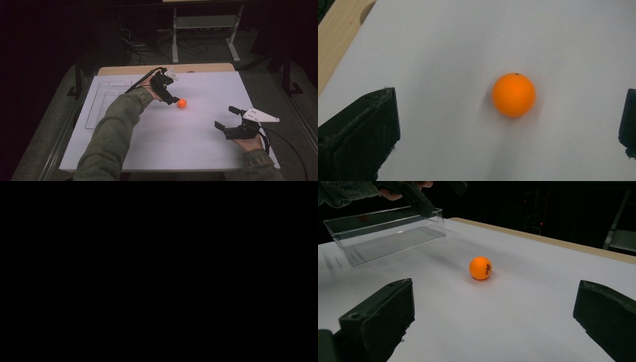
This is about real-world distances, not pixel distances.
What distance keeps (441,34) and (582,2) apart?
0.568 ft

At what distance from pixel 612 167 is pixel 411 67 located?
23.4 centimetres

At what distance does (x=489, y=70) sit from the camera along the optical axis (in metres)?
0.25

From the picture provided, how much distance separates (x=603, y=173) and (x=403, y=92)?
0.22m

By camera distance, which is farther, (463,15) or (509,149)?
(463,15)

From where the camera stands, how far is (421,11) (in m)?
0.30

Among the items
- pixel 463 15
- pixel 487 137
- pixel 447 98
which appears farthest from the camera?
pixel 463 15

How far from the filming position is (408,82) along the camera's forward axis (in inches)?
10.59

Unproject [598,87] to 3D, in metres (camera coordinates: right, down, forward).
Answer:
(0.122, -0.003, 0.220)

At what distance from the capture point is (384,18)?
31.1 cm

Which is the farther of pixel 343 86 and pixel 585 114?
pixel 343 86

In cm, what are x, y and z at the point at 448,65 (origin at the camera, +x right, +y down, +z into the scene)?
(-3.2, -2.9, 26.5)

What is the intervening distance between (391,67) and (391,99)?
213 mm

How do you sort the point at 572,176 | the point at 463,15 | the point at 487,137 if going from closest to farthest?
the point at 572,176, the point at 487,137, the point at 463,15

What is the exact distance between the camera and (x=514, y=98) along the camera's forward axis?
0.647 feet

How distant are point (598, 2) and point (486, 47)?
0.14 meters

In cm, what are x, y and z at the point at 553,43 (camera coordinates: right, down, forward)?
(8.5, -5.2, 24.6)

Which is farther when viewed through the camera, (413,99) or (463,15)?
(463,15)

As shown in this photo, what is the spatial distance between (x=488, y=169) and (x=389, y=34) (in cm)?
21.0

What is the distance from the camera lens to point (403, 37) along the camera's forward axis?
293 millimetres

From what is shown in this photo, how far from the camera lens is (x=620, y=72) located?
0.721ft

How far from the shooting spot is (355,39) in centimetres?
30.7

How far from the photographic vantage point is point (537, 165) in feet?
0.69
